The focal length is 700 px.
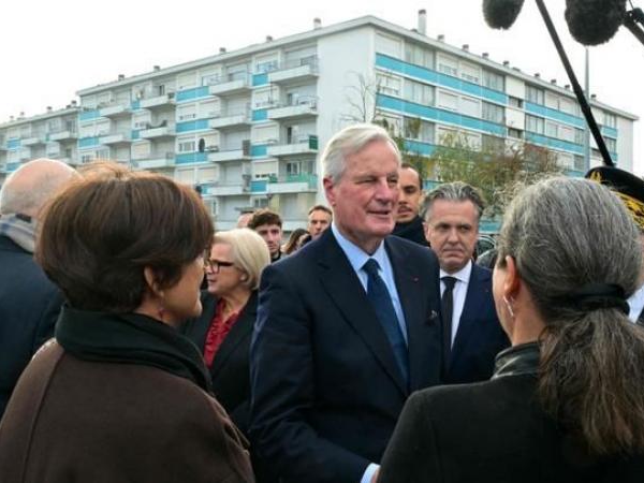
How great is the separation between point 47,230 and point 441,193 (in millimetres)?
2823

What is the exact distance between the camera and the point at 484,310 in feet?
10.9

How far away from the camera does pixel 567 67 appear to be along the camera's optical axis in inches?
98.0

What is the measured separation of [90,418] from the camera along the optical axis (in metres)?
1.42

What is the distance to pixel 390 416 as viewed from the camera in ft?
7.76

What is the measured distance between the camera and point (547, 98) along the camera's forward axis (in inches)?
2630

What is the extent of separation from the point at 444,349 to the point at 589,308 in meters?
1.39

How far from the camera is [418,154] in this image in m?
29.9

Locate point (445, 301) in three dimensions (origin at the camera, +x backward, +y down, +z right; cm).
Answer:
(-355, 30, 63)

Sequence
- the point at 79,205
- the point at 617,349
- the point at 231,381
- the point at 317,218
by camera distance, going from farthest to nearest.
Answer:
the point at 317,218
the point at 231,381
the point at 79,205
the point at 617,349

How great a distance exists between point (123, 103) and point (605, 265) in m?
68.9

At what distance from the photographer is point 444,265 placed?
3793 mm

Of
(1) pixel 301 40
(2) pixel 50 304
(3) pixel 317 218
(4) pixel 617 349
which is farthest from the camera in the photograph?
(1) pixel 301 40

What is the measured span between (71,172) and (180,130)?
58331 mm

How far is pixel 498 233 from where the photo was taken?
5.41 feet

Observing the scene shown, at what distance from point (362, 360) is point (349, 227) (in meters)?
0.53

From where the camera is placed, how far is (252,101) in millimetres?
54812

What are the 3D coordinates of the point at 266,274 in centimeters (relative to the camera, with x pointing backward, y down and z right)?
(-249, 12, -20)

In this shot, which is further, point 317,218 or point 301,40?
point 301,40

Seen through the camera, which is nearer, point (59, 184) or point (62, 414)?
point (62, 414)

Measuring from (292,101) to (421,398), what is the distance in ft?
173

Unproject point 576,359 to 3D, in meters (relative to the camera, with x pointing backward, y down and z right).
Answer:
(-1.32, 0.22, 0.48)

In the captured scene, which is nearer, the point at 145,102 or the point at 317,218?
the point at 317,218
